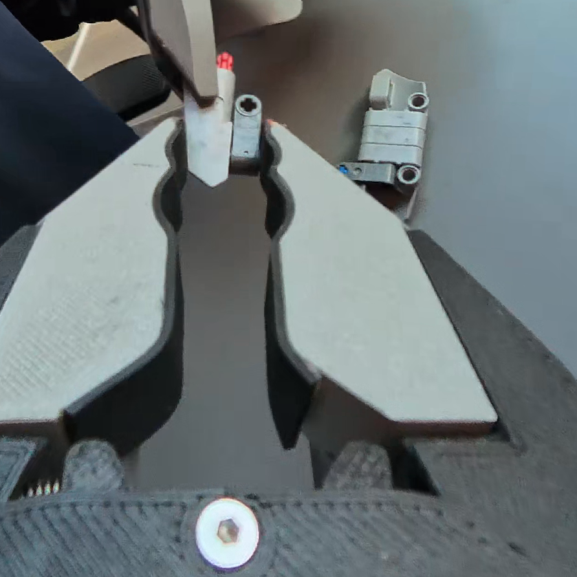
Relative to the camera, the spot at pixel [418, 94] sits at a depth of 0.197 meters.
Going straight from the spot at pixel [460, 291] to the small grey sub-assembly @ [387, 136] covers 0.122 meters.
From the lens, the dark grey connector @ [246, 125] is about 0.134 meters away.
Looking through the camera, the spot at pixel [376, 12] is about 0.234 meters away.
The real-world distance between the spot at pixel [325, 285] and the dark grey connector @ [246, 125] is approximately 0.066 meters.
The range from the camera to the small grey sub-assembly @ [387, 136] is 0.194 meters.
Seen from the camera, the spot at pixel [504, 176] lies at a depth of 0.182 meters.
